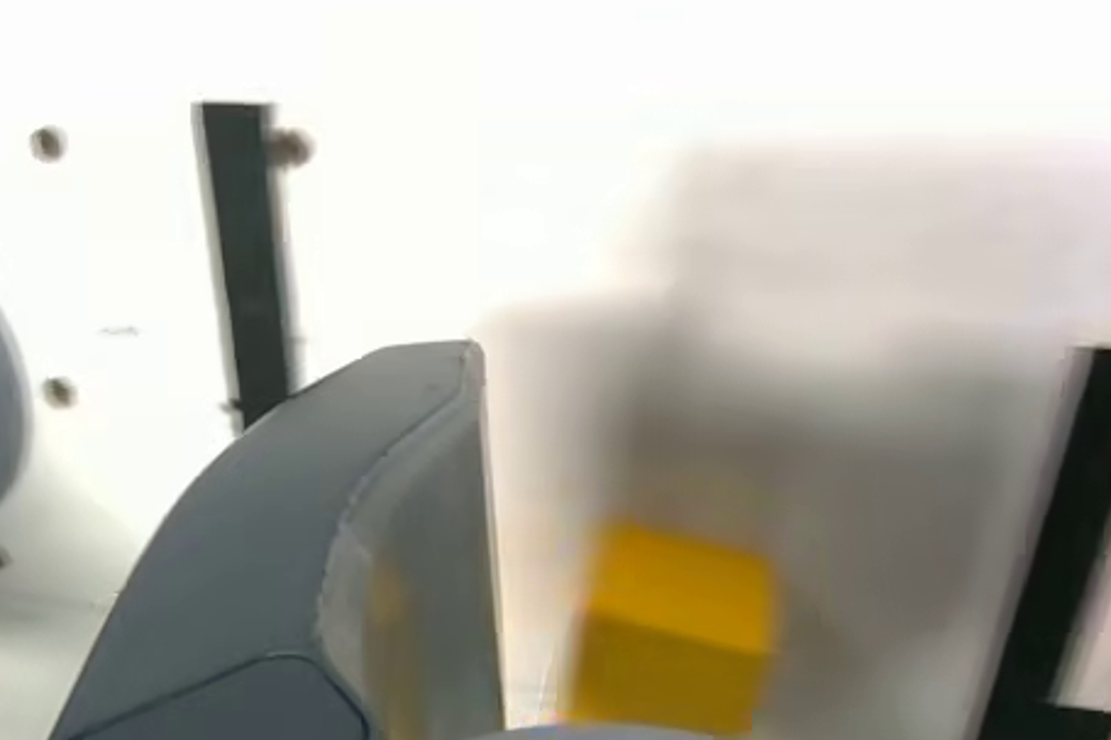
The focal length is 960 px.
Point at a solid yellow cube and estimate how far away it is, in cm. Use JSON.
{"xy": [677, 621], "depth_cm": 20.1}
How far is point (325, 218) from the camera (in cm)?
21.9
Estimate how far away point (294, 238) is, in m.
0.22
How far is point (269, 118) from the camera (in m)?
0.21
